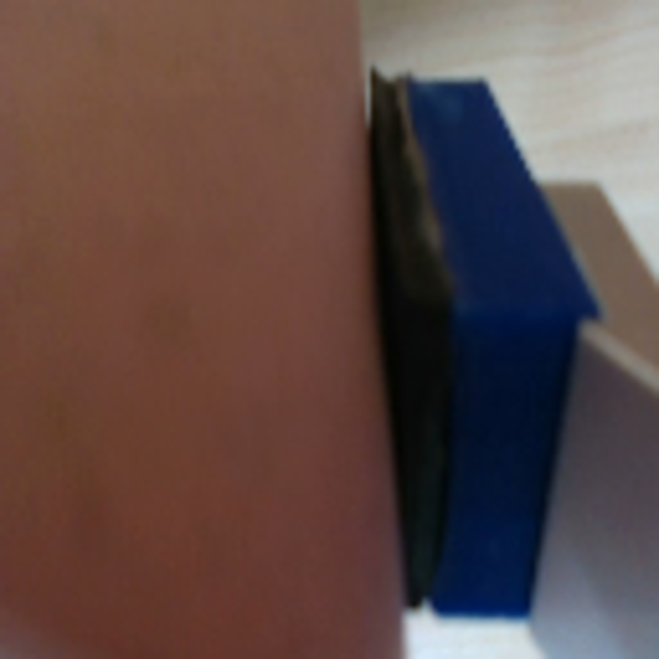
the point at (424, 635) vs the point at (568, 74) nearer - the point at (568, 74)
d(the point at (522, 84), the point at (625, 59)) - 2 cm
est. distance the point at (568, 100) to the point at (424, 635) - 15 cm
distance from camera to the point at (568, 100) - 14 cm
